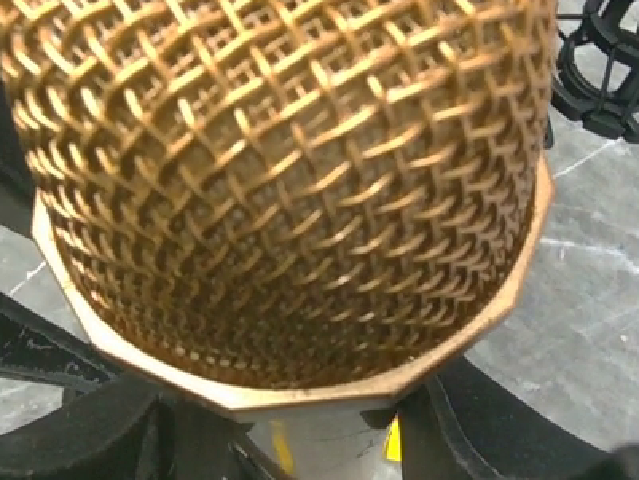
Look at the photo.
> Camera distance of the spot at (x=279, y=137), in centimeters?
I'd estimate 6.0 cm.
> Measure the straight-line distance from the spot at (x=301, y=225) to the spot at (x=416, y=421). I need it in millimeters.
34 mm
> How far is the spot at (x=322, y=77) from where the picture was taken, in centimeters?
Roughly 6.0 cm.
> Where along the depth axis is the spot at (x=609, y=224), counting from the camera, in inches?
The spot at (x=609, y=224) sits about 20.8 in away.
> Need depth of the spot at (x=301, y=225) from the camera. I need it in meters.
0.063 m.
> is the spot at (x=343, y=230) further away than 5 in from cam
nope
